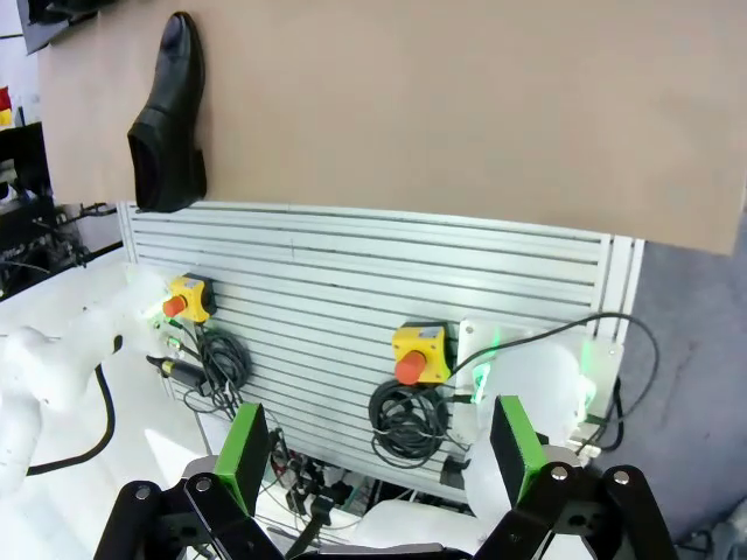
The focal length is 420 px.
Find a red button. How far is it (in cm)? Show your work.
Pixel: (409, 370)
Edges: (399, 380), (423, 356)
Apparent span = sqrt((423 - 399)^2 + (380 - 356)^2) = 34 px
Real span ≈ 4.8 cm
Distance from the camera = focal length * real span / apparent span = 420 * 4.8 / 34 = 59.3 cm
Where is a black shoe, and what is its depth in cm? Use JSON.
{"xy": [169, 166], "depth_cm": 46.2}
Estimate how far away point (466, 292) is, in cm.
59.7
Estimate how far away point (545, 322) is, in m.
0.56
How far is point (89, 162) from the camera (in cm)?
65.0
